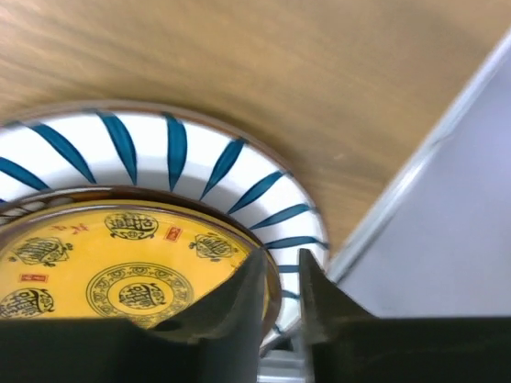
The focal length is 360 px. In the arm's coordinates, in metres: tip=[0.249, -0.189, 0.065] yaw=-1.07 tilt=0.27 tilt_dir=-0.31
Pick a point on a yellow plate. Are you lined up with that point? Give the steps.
Yellow plate: at (138, 261)
Where the gripper would land: (266, 194)
Offset right in the image ≈ -0.069 m
Offset up in the image ≈ -0.025 m
Image right, in the arm's axes = (cos(yaw), sin(yaw)) = (cos(-1.07), sin(-1.07)) = (0.480, -0.877)
Image up, in the arm's axes = (-sin(yaw), cos(yaw)) = (0.877, 0.480)
Move = offset right · image right + offset up · image up = -0.069 · (0.480, -0.877) + (-0.025) · (0.877, 0.480) = (-0.055, 0.049) m
Goal = tip + move = (0.249, -0.189) + (-0.055, 0.049) = (0.194, -0.140) m
Length of the move = √((-0.055)² + 0.049²) = 0.074 m
Lined up (within 0.02 m)? 0.074 ≥ 0.02, so no
